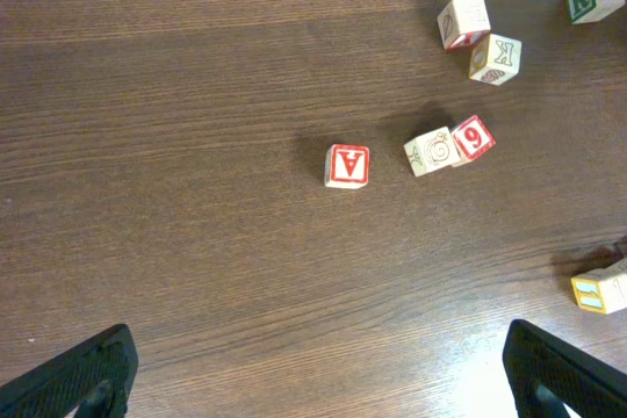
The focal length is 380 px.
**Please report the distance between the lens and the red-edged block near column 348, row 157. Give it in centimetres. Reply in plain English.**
The red-edged block near column 348, row 157 is at a depth of 29.5 centimetres.

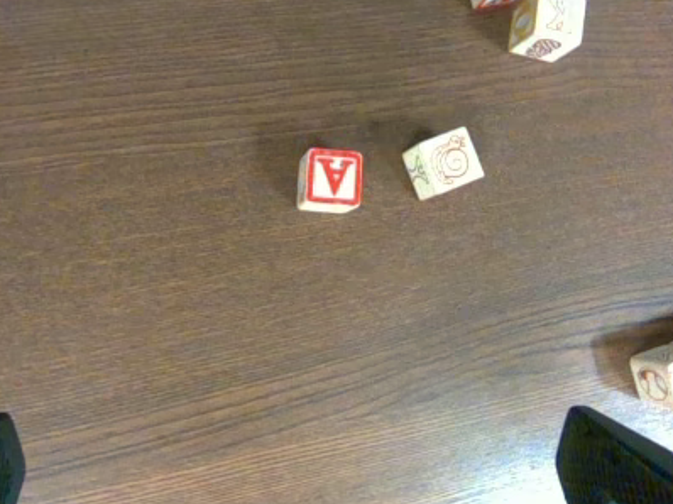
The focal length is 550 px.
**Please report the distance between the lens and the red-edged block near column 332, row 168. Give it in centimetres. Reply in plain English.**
The red-edged block near column 332, row 168 is at a depth of 29.4 centimetres.

